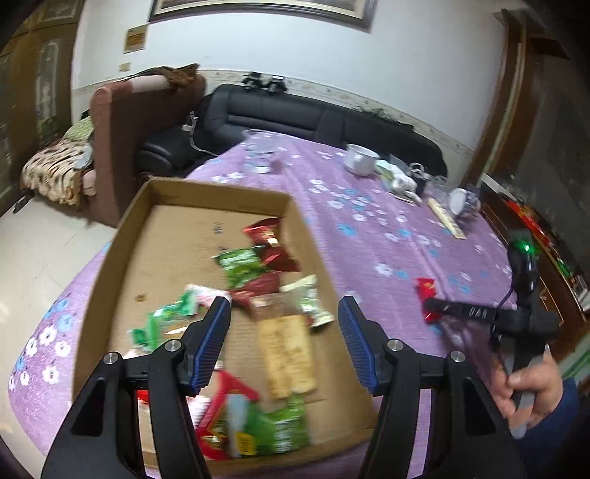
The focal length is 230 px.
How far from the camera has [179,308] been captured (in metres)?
0.161

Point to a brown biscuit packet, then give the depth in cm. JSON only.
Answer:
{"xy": [285, 354], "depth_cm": 15.4}

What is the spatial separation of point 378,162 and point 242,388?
2.123 ft

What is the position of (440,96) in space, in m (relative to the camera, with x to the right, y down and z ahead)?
(1.251, -1.163, 1.217)

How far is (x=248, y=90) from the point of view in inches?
52.83

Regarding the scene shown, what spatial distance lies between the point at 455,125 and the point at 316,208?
1927 millimetres

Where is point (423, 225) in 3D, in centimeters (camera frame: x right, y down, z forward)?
(30.1, -3.5, 42.5)

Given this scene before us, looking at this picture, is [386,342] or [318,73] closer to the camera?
[386,342]

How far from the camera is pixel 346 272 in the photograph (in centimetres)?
26.9

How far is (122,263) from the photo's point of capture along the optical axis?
184 millimetres

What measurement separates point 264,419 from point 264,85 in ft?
5.871

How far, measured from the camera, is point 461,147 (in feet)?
4.614

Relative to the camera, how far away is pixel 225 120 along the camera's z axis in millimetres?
1374

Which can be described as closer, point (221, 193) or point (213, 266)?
point (213, 266)

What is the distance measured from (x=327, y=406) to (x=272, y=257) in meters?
0.151

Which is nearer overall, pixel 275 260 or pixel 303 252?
pixel 275 260

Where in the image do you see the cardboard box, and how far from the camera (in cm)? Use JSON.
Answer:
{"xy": [217, 191], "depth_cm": 29.0}

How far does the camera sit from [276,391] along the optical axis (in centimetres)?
13.7

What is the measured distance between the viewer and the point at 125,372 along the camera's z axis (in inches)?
2.41
